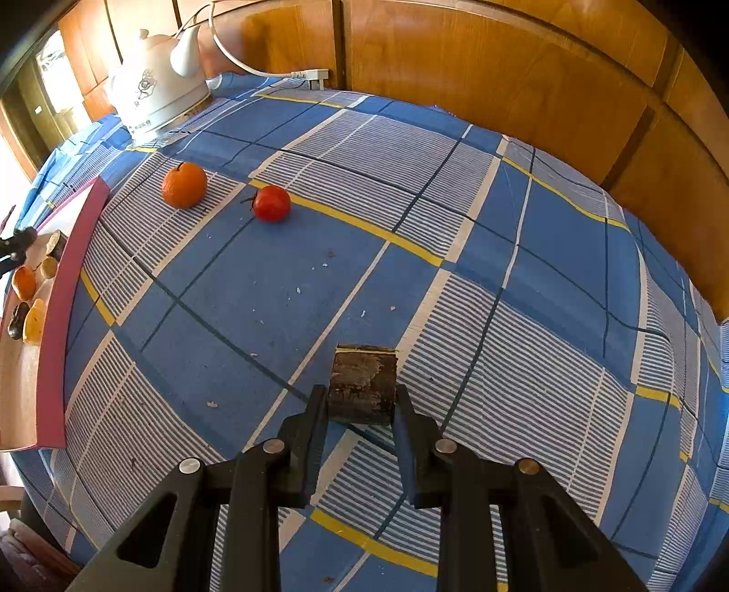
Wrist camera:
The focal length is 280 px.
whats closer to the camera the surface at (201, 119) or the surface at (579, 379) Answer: The surface at (579, 379).
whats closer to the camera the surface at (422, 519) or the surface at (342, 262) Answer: The surface at (422, 519).
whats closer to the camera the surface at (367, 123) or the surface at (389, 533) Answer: The surface at (389, 533).
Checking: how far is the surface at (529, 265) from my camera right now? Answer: 16.6 cm.
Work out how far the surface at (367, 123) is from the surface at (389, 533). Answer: 32.9 cm.
